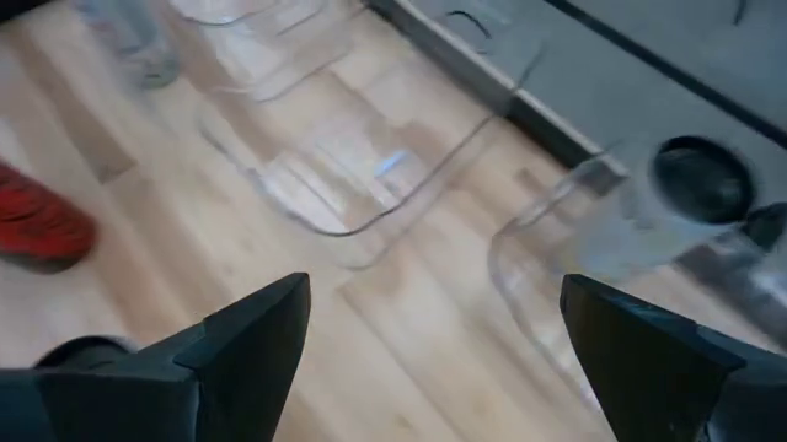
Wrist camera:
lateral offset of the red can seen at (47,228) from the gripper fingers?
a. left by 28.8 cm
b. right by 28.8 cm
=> a
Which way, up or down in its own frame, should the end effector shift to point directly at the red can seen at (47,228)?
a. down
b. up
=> a
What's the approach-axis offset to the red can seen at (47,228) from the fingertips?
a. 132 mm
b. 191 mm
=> b
